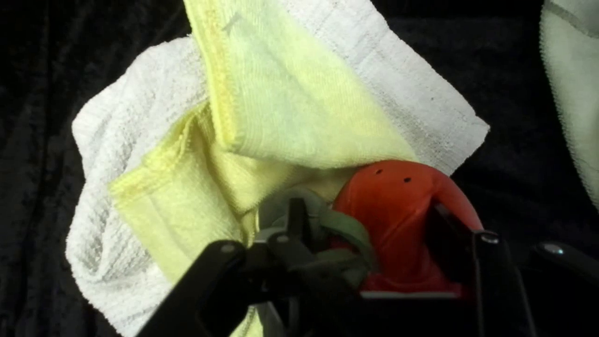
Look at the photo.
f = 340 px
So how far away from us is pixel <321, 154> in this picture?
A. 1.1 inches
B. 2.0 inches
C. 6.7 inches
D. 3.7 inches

C

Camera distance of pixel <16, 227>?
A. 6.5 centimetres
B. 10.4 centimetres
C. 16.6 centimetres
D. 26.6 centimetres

D

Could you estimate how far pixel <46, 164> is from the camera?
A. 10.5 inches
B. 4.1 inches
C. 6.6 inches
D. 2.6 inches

A

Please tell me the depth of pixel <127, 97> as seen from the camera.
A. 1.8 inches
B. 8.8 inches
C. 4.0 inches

B

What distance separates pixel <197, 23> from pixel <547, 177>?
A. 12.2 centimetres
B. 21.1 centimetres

B

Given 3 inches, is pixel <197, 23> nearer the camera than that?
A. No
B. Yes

A

